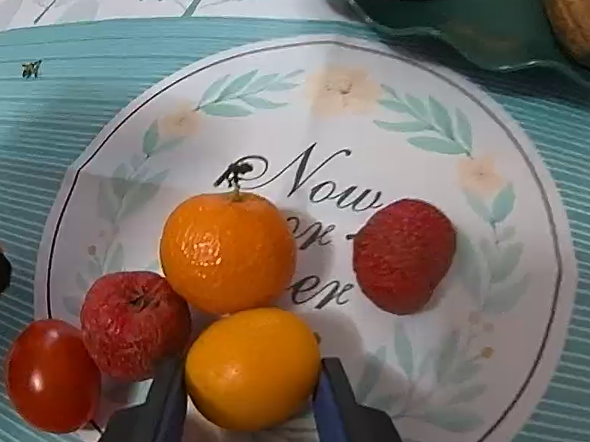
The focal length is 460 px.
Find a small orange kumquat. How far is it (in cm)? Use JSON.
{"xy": [250, 369], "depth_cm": 10.9}
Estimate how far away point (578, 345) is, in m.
0.120
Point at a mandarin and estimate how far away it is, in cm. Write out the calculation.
Location: (226, 253)
Edges: (160, 265), (293, 238)
Size in pixels = √((293 − 160)² + (265 − 238)²) = 136 px
True size ≈ 3.9 cm
Distance = focal length × true size ÷ size in pixels = 460 × 3.9 ÷ 136 = 13.2 cm
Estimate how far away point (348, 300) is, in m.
0.144
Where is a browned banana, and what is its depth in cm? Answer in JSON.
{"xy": [575, 0], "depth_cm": 14.2}
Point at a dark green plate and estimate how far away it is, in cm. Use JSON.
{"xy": [496, 34], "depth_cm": 17.8}
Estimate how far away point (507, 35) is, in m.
0.177
